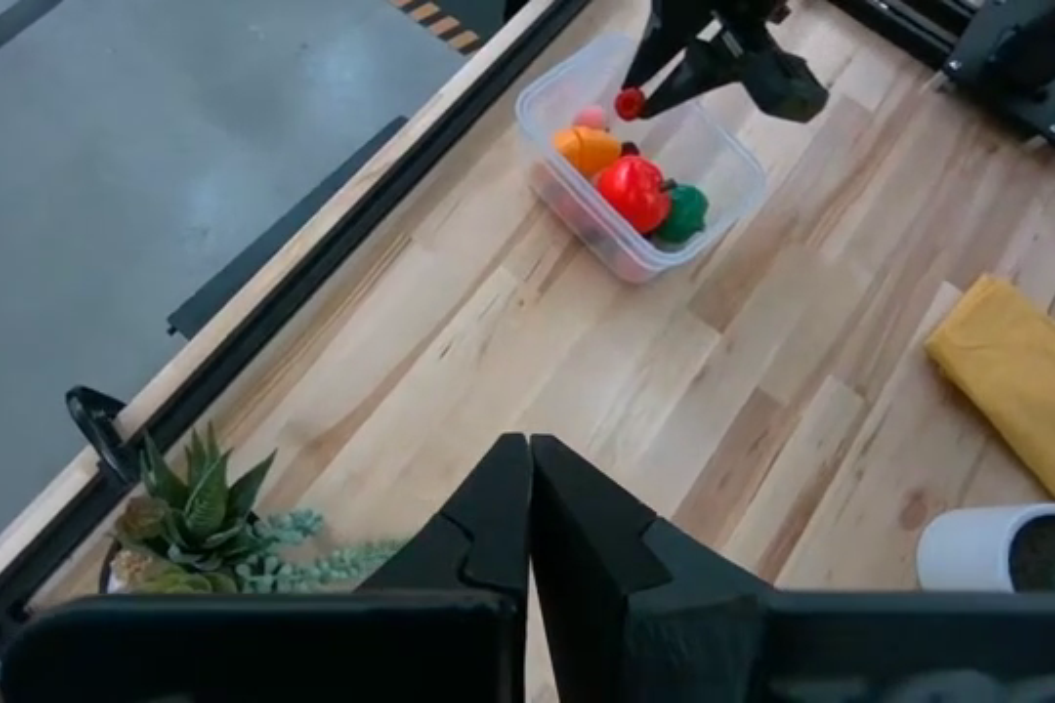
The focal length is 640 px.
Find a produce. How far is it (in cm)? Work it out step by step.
Pixel: (630, 184)
Edges: (613, 164), (665, 217)
Apparent size = √((665 - 613)² + (217 - 164)²) = 74 px
Actual size ≈ 5.7 cm
Distance = focal length × actual size / apparent size = 640 × 5.7 / 74 = 49.3 cm
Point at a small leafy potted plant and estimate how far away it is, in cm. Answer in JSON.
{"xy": [196, 545], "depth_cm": 35.3}
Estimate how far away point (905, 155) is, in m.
0.586
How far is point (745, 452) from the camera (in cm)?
48.7
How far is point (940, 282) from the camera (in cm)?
55.0
